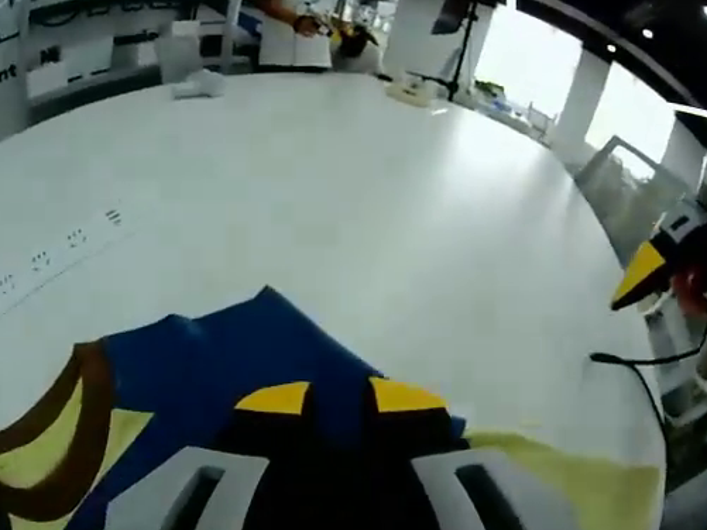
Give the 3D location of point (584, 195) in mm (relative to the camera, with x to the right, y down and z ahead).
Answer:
(785, -220, 771)

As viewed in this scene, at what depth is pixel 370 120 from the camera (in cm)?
60.8

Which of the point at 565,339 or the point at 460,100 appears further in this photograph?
the point at 460,100

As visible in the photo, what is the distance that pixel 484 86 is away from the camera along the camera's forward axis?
294.2 centimetres

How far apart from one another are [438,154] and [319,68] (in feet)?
3.192

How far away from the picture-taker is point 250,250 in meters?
0.221

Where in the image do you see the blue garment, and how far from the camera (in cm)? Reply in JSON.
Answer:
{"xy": [247, 367], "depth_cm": 14.7}

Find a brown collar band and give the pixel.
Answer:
(57, 422)

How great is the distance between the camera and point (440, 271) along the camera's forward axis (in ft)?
0.843

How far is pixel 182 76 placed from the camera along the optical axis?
4.294ft

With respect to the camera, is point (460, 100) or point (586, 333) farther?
point (460, 100)

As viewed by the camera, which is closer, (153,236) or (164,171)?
(153,236)

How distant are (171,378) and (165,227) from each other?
140 millimetres

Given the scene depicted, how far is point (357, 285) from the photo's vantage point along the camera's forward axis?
22.0cm

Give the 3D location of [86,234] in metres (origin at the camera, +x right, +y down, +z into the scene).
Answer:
(-0.227, -0.021, 0.180)

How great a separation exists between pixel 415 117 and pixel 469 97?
2341mm

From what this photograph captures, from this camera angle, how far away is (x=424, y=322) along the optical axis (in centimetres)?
20.8

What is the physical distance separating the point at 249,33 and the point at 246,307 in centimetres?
334.1

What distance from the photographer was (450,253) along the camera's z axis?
11.07 inches
